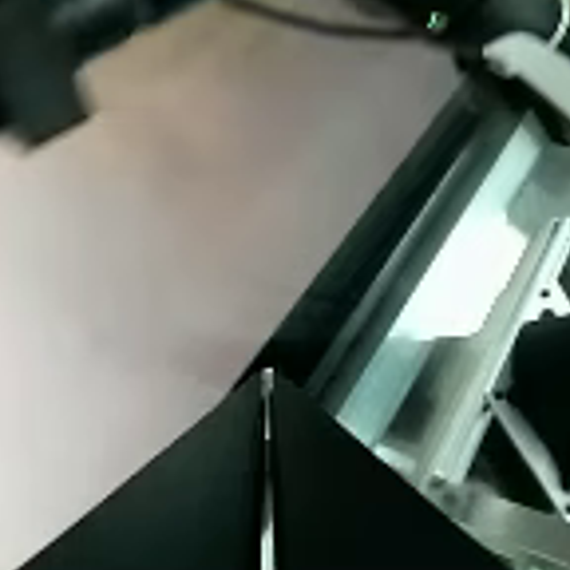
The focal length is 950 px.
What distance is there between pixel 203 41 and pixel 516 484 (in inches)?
16.82

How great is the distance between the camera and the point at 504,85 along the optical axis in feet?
2.968

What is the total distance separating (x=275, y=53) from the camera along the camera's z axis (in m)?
0.695

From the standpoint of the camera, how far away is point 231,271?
0.628 metres

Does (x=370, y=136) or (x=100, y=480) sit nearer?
(x=100, y=480)

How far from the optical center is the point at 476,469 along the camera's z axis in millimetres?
744

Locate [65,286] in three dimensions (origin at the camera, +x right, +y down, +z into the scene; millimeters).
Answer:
(-123, 1, 531)

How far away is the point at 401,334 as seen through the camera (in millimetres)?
714

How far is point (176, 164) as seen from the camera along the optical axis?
23.94 inches

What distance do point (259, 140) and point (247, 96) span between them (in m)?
0.032

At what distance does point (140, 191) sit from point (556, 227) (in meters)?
0.468

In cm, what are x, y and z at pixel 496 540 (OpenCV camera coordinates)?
(13.2, 15.9, 59.9)

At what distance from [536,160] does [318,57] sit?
0.286 metres

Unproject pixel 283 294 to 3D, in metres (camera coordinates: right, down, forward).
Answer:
(-0.001, 0.007, 0.659)

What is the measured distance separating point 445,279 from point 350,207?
103mm

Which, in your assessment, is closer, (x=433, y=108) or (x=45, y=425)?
(x=45, y=425)

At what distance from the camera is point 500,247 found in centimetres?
84.3

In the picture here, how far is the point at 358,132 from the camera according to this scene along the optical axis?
750 mm

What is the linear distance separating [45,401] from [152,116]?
0.198 meters

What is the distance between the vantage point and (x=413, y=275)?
752 millimetres
